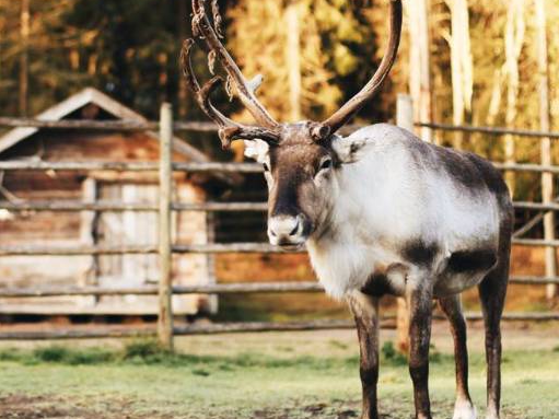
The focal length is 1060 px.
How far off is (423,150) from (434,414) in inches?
74.3

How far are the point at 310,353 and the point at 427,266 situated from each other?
5828 millimetres

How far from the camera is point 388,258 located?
5.14 m

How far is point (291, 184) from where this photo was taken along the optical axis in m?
4.85

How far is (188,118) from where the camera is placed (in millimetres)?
28089

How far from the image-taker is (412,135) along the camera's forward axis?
5.70 meters

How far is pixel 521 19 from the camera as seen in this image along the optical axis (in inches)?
683

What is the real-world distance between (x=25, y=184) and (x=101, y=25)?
13.9 metres

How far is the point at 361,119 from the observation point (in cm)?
2732

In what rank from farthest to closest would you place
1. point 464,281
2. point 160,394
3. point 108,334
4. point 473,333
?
point 473,333
point 108,334
point 160,394
point 464,281

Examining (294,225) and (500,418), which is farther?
(500,418)

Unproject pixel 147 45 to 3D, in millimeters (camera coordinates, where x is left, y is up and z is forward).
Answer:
(3712, 4602, 29482)

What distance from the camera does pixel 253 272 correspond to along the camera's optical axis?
27.0m

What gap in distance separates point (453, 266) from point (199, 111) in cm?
2294

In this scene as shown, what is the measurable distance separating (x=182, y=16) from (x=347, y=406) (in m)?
23.6

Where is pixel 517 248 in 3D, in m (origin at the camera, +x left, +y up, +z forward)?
(-5.79, -0.96, 25.88)

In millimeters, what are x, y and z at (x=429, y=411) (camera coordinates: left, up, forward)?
(-691, -935, 4912)

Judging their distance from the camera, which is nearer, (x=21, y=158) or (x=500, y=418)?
(x=500, y=418)

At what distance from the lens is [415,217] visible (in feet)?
17.0

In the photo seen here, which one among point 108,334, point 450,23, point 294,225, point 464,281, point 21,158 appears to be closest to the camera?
point 294,225

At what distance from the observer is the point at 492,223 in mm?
5752

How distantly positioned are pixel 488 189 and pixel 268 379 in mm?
3360

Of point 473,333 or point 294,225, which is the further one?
point 473,333
